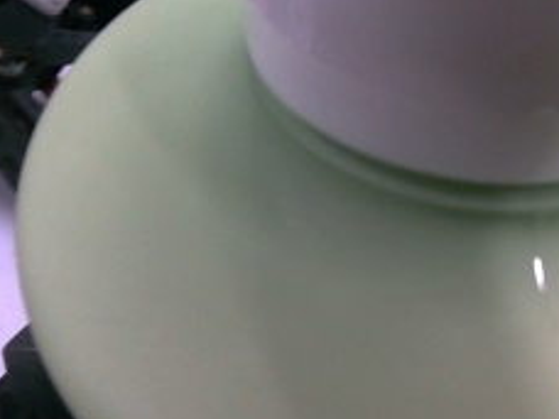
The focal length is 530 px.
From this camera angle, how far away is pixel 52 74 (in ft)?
1.04

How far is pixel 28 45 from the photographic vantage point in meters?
0.28

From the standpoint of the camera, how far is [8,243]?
12.44 inches

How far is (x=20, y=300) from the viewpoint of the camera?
0.29m

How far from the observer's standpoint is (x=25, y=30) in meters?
0.28

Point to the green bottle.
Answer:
(388, 341)

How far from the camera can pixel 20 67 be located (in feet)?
0.96
